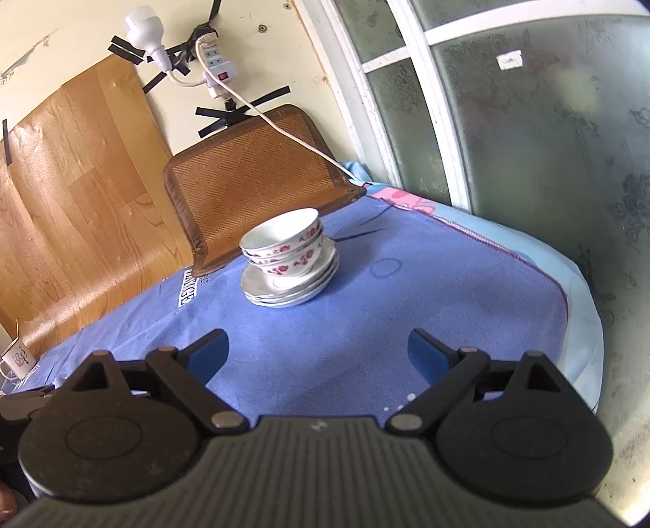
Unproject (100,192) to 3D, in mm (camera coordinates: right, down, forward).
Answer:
(-494, -156, 556)

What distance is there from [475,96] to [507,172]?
0.386ft

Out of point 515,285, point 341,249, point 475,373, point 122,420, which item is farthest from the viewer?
point 341,249

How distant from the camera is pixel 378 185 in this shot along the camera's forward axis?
57.1 centimetres

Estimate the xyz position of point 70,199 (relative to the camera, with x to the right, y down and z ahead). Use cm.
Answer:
(-57.5, -14.3, 52.9)

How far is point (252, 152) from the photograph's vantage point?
621 mm

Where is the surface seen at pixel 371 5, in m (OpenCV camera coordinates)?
(0.107, -0.491, 0.424)

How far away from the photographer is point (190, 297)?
45.1 cm

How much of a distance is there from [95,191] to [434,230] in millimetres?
692

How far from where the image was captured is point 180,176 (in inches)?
23.48

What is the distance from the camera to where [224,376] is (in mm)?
272

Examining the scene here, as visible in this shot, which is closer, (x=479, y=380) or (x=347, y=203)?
(x=479, y=380)

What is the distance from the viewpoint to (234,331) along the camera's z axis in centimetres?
32.8

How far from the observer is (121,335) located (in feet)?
1.42

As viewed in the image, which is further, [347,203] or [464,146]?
[347,203]

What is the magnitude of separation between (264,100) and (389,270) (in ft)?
1.73

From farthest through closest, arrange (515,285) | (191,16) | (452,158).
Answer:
1. (191,16)
2. (452,158)
3. (515,285)

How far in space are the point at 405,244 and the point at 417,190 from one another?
1.277 feet

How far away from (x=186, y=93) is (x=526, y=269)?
2.286 feet

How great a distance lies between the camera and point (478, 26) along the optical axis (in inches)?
9.87

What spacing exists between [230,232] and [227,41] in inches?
17.87

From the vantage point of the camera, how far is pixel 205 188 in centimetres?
61.6
